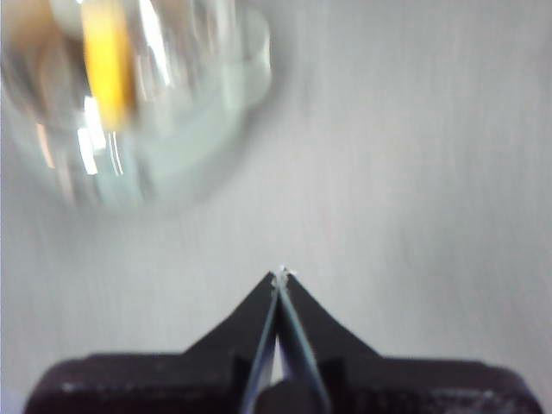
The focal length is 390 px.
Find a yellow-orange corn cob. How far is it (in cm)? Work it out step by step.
Location: (108, 60)
Edge pixels: (85, 68), (131, 62)
Span in pixels = √((131 − 85)² + (68 − 62)²) = 46 px
True span ≈ 4.6 cm
Distance = focal length × true span / span in pixels = 390 × 4.6 / 46 = 39.0 cm
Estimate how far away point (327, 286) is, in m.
0.412
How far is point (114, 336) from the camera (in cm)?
38.5
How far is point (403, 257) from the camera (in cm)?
42.7
